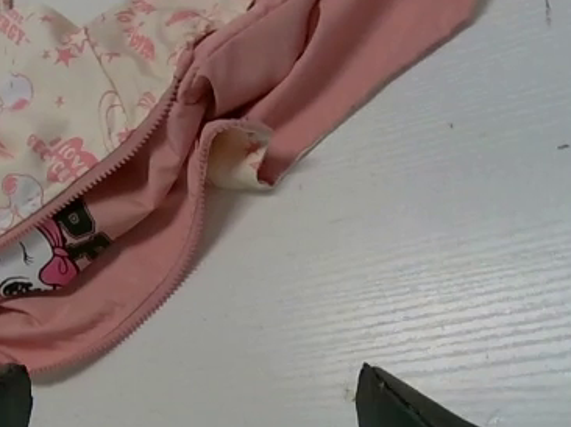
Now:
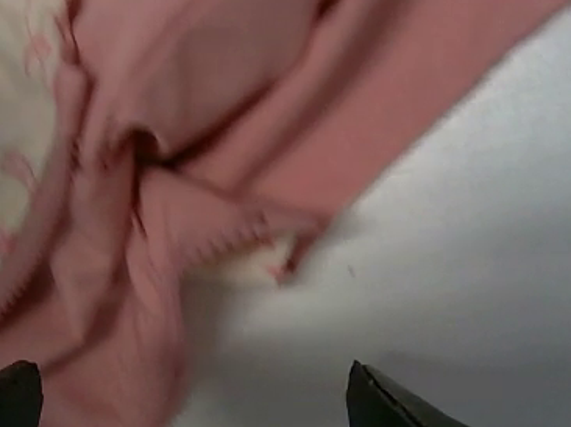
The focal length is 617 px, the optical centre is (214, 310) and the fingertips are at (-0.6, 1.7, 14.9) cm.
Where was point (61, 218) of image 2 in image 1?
[159, 126]
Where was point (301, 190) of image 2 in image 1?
[283, 141]
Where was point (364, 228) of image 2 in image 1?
[312, 164]
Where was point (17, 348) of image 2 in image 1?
[115, 202]
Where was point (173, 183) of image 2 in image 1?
[219, 120]
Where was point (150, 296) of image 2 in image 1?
[194, 183]
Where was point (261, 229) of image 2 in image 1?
[251, 138]
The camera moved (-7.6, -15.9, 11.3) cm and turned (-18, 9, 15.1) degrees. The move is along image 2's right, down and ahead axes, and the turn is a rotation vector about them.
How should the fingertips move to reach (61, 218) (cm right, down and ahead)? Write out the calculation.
Match in image 1: (159, 126)
Lens distortion: small
Corrected for the turn = (159, 126) rotated by (18, -9, -15.1) degrees = (-43, -85)
Parallax in y = -85 - 218 = -303 px
Pixels from centre = -85 - 310 = -395 px
Depth = (focal length × move down - pixels from centre × move ahead) / parallax = (617 × (-15.9) - (-395) × 11.3) / (-303) = (-9810.3 - (-4463.5)) / (-303) = -5346.8 / (-303) = 17.6 cm
Right of the camera = (x - centre x) × depth / focal length = (61 - 214) × 17.6 / 617 = -4.4 cm
Down from the camera = (y - centre y) × depth / focal length = (218 - 310) × 17.6 / 617 = -2.6 cm
From the fingertips = (right, down, depth) - fingertips = (-4.4, -2.6, 17.6) - (-0.6, 1.7, 14.9) = (-3.8, -4.3, 2.7) cm
Between the fingers? no
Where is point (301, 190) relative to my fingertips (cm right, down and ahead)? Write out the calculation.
Match in image 1: (283, 141)
Lens distortion: small
Corrected for the turn = (283, 141) rotated by (18, -9, -15.1) degrees = (107, -95)
Parallax in y = -95 - 190 = -285 px
Pixels from centre = -95 - 310 = -405 px
Depth = (focal length × move down - pixels from centre × move ahead) / parallax = (617 × (-15.9) - (-405) × 11.3) / (-285) = (-9810.3 - (-4576.5)) / (-285) = -5233.8 / (-285) = 18.4 cm
Right of the camera = (x - centre x) × depth / focal length = (301 - 214) × 18.4 / 617 = 2.6 cm
Down from the camera = (y - centre y) × depth / focal length = (190 - 310) × 18.4 / 617 = -3.6 cm
From the fingertips = (right, down, depth) - fingertips = (2.6, -3.6, 18.4) - (-0.6, 1.7, 14.9) = (3.2, -5.3, 3.5) cm
Between the fingers? no
